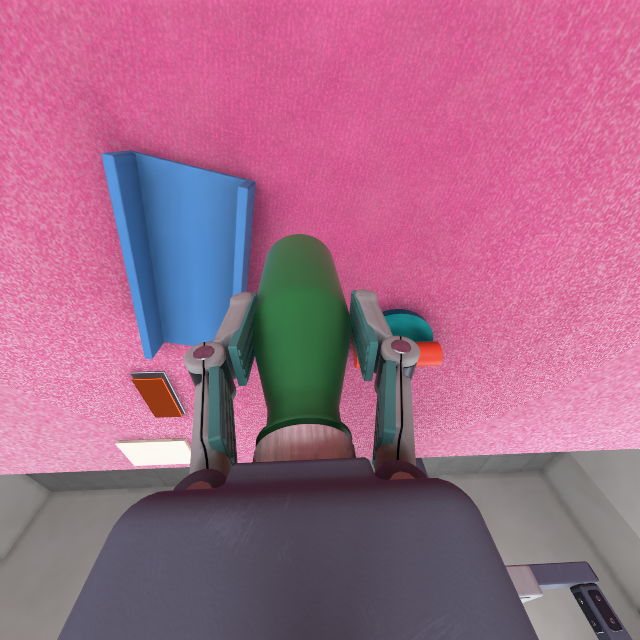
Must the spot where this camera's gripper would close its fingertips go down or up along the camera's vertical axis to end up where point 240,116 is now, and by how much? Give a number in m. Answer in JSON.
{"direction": "up", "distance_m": 0.188}

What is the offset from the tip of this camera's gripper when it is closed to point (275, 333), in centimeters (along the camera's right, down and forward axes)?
(-1.2, 0.4, -2.3)

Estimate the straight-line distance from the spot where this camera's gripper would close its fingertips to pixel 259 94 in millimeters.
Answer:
226

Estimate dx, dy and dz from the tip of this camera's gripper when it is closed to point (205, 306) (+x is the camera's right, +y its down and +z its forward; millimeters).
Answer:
(-145, -20, 209)

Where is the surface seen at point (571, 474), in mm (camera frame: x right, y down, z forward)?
(2049, 1259, 2110)

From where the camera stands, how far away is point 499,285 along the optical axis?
35.3 centimetres

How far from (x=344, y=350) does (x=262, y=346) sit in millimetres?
37

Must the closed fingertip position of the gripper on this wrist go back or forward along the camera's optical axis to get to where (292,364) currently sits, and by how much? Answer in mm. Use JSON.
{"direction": "back", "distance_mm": 36}

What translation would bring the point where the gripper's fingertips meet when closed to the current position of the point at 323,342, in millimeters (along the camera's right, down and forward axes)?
(9, 8, -27)

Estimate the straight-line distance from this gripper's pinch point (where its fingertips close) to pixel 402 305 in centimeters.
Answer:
26.2

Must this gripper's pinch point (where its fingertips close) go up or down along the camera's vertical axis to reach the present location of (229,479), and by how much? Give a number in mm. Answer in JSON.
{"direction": "down", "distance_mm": 33}

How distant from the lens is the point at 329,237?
1.002 ft

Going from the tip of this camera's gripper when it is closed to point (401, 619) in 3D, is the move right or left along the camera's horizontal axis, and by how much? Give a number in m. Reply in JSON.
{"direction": "right", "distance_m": 0.019}

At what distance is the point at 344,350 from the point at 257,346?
0.040 m

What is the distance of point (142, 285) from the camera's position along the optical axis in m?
0.293

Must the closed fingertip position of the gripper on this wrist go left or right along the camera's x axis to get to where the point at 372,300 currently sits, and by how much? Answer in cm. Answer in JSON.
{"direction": "right", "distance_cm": 3.4}

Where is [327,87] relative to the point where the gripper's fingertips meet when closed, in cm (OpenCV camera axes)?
(1.4, -20.6, 9.2)

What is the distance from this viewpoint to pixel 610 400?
0.521 meters

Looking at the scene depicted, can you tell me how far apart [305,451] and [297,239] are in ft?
0.481

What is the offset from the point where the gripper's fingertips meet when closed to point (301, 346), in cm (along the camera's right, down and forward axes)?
(0.0, 0.9, -3.1)
